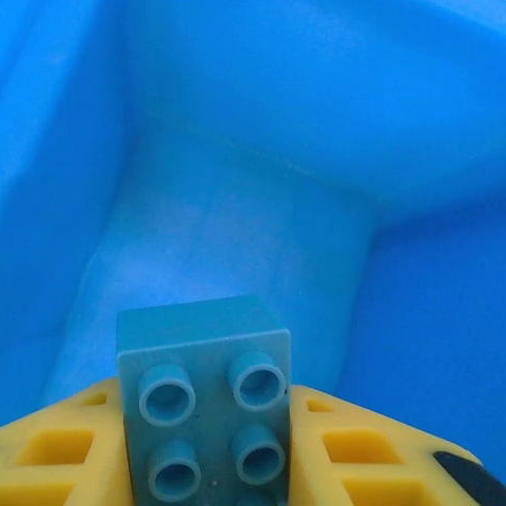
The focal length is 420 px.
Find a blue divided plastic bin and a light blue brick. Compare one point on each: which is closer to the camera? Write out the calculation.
Blue divided plastic bin: at (77, 162), depth ~ 11.9 cm
Light blue brick: at (203, 366), depth ~ 7.5 cm
Comparison: 7.5 < 11.9
Answer: light blue brick
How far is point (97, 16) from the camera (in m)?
0.095
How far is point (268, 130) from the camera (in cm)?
17.7
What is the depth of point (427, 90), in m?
0.127
